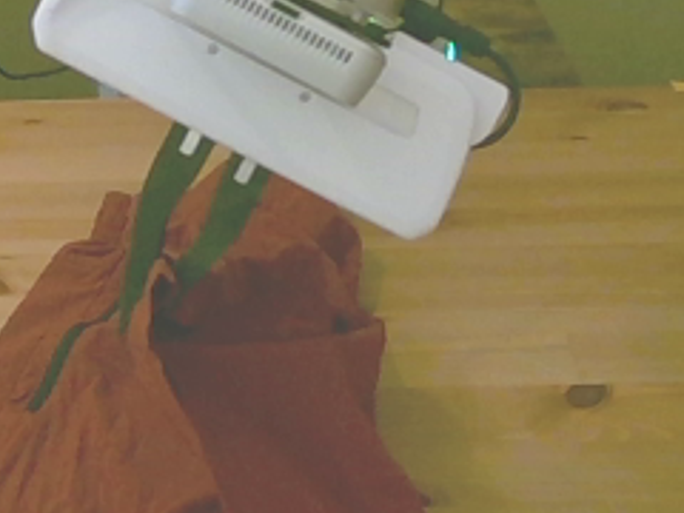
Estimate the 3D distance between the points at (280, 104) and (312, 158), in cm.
2.8
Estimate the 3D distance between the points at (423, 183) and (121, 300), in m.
0.147
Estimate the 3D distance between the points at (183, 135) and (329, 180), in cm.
6.8
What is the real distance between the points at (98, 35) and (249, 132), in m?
0.079
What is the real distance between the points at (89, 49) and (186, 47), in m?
0.043
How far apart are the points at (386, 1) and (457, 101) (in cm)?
5.4
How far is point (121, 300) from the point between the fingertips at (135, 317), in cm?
1.6
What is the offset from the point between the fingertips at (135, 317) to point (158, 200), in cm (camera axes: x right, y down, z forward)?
1.2, -5.5, -1.7
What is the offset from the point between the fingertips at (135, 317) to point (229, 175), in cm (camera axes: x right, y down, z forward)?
4.4, -6.7, -2.1
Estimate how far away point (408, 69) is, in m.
0.484
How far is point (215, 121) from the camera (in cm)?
49.3
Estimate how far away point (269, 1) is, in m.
0.474
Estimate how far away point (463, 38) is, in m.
0.495
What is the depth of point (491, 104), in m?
0.498
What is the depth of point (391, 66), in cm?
48.5
